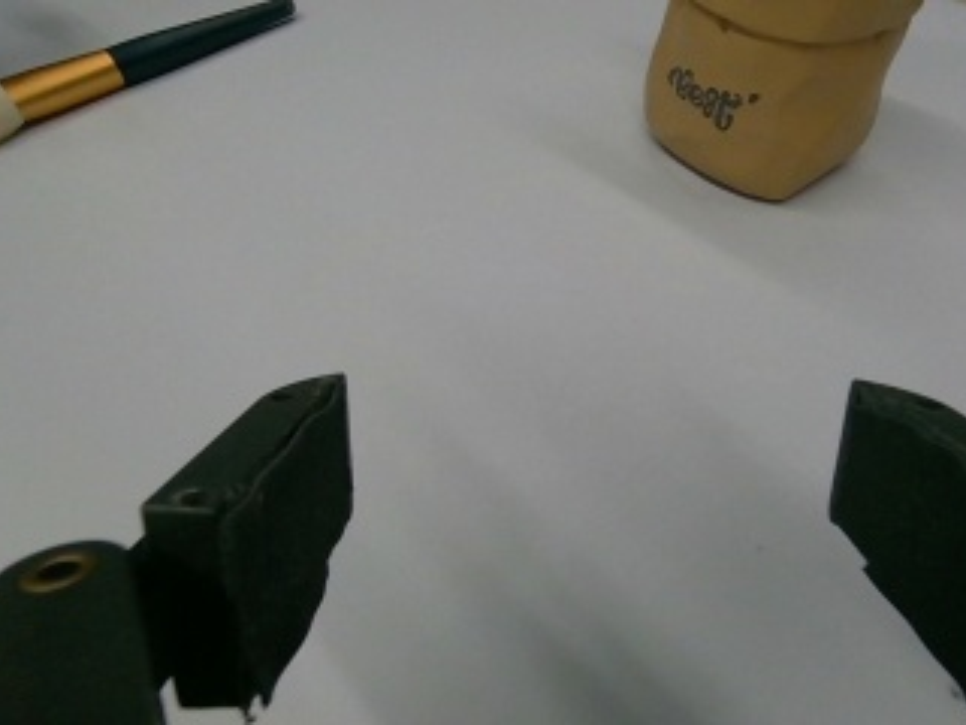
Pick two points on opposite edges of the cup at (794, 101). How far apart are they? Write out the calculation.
True size ≈ 8.1 cm
Edge pixels: (644, 101), (879, 101)
Apparent size = 879 - 644 = 235 px
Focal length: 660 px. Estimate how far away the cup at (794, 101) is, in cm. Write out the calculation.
Distance from the camera = focal length · true size / apparent size = 660 · 8.1 / 235 = 22.7 cm
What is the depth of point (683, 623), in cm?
14.9
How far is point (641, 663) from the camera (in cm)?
14.4
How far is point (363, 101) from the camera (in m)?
0.30
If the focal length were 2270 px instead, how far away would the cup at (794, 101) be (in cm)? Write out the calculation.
Distance from the camera = focal length · true size / apparent size = 2270 · 8.1 / 235 = 78.2 cm
